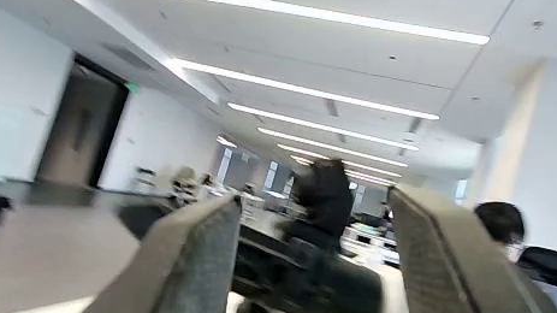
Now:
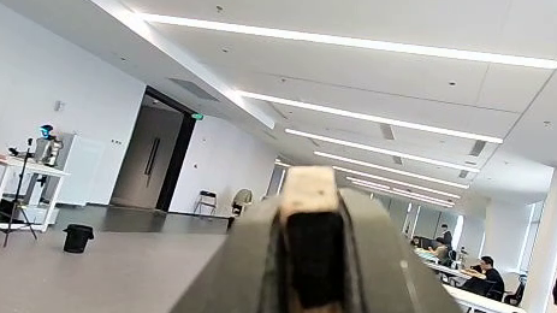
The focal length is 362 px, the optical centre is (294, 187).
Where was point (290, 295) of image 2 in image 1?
on the gripper
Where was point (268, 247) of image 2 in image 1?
on the gripper
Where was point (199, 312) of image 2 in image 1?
on the gripper
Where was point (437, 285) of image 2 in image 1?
on the gripper
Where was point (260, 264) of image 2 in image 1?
on the gripper
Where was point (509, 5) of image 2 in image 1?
out of view
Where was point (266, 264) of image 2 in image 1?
on the gripper
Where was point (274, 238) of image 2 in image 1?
on the gripper
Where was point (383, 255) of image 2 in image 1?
on the gripper
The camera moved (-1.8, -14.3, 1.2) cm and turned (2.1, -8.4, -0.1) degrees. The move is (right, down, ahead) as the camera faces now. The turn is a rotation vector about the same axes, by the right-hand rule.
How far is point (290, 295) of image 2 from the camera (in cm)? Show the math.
Match in image 1: it moves with the camera, so can't triangulate
Depth by eye ≈ 8.3 cm
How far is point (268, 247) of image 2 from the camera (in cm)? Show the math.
Match in image 1: it moves with the camera, so can't triangulate
Depth by eye ≈ 7.0 cm
